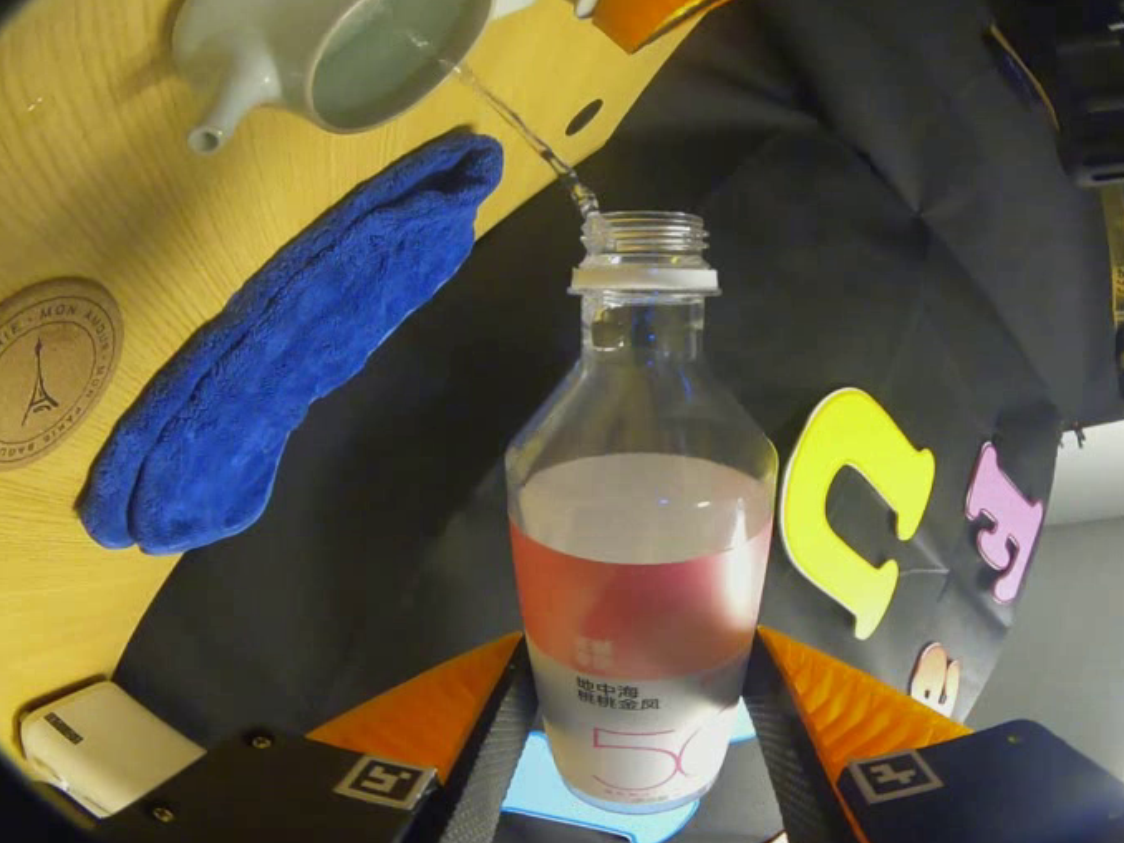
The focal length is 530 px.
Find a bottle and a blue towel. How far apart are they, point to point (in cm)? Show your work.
Bottle: pixel (642, 459), depth: about 9.3 cm
Blue towel: pixel (186, 467), depth: about 22.5 cm
Gap across the image: about 26.4 cm
Depth gap = 22.5 - 9.3 = 13.2 cm
Straight-line distance = sqrt(gap across the image^2 + depth gap^2) = sqrt(26.4^2 + 13.2^2) = 29.5 cm
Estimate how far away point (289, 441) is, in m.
0.411
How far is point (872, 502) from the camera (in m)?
0.708
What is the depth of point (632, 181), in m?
0.606
